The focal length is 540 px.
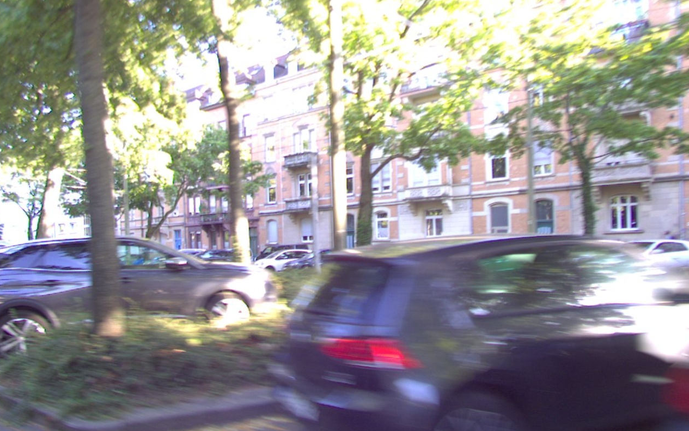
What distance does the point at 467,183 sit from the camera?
38.0 meters

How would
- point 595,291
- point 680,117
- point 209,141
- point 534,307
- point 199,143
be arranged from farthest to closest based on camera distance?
point 209,141 → point 199,143 → point 680,117 → point 595,291 → point 534,307

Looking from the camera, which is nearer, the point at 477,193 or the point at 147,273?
the point at 147,273

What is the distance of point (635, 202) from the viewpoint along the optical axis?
3676 centimetres

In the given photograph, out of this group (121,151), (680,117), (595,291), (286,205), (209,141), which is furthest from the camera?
(286,205)

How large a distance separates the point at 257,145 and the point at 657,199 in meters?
33.3

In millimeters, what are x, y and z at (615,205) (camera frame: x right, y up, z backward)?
(15949, 581, -32493)

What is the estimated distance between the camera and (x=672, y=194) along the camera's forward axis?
3054 cm

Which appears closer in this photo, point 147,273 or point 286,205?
point 147,273

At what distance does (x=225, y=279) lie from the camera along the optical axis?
309 inches

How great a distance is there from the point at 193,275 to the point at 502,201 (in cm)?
3157

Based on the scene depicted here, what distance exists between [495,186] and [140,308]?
3322cm

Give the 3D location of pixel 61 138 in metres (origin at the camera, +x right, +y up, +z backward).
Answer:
(-5.39, 1.41, -10.34)

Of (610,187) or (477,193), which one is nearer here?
(610,187)

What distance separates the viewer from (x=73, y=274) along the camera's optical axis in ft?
23.4

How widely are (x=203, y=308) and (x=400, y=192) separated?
34.2 meters

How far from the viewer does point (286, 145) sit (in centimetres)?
4881

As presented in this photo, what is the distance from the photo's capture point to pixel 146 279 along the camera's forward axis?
24.2 ft

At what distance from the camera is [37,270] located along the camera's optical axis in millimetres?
7023

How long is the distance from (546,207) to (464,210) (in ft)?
19.7

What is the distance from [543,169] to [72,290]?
32864mm

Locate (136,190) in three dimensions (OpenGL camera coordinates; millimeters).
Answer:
(-13981, 1579, -36336)

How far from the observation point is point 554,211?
3449 centimetres
